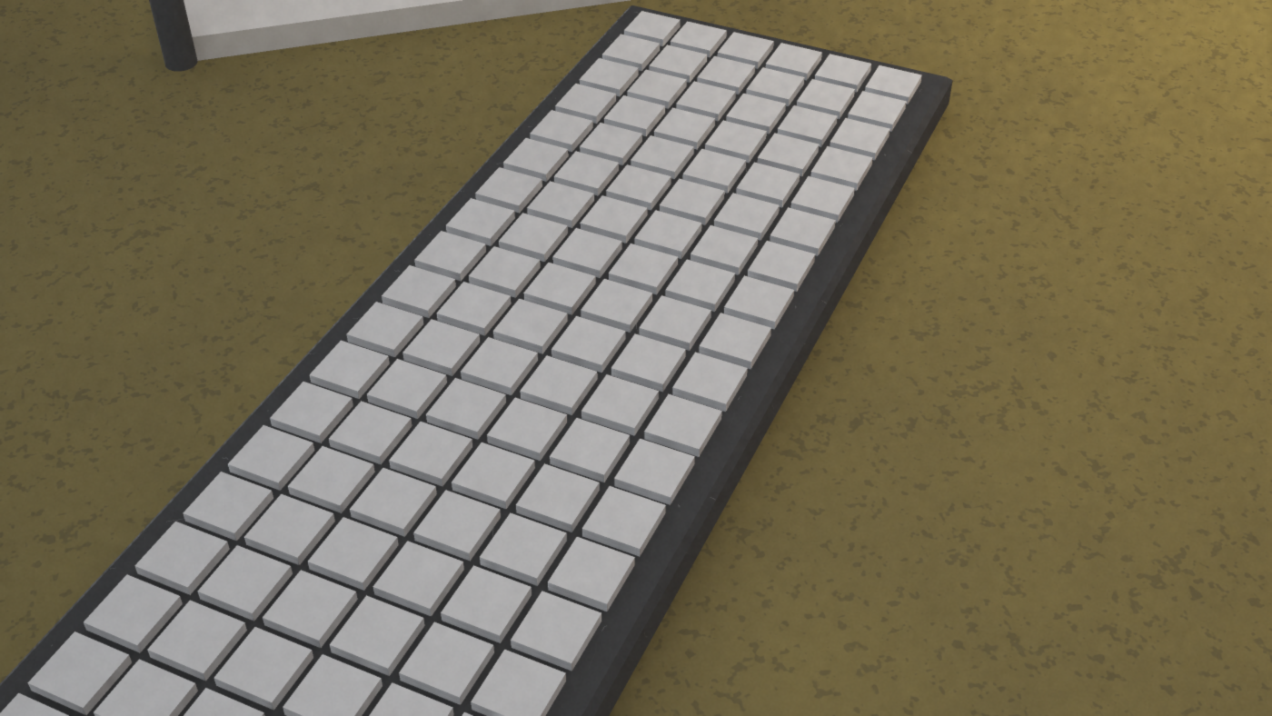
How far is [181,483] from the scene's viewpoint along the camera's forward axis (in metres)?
0.407

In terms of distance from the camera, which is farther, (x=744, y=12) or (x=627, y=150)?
(x=744, y=12)

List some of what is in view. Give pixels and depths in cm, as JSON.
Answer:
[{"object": "keyboard", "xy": [517, 405], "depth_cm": 40.5}]

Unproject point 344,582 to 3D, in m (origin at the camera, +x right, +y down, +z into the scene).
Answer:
(-0.072, 0.055, 0.363)

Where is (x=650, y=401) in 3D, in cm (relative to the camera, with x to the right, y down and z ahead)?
(0.4, 1.2, 40.6)

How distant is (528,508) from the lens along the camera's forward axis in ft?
1.238

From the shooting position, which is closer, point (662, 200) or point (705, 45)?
point (662, 200)

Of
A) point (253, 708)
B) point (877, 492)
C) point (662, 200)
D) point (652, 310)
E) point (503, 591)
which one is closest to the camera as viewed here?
point (253, 708)

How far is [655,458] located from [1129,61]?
0.295 meters

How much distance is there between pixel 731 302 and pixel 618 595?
0.369 feet

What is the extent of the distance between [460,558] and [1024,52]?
1.086ft

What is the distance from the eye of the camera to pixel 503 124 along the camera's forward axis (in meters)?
0.538

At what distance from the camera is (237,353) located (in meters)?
0.447

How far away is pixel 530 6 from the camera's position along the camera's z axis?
0.595 m

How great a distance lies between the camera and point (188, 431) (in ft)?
1.385

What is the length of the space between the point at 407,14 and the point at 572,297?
19.9 cm

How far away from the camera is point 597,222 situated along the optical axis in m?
0.467

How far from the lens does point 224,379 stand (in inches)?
17.24
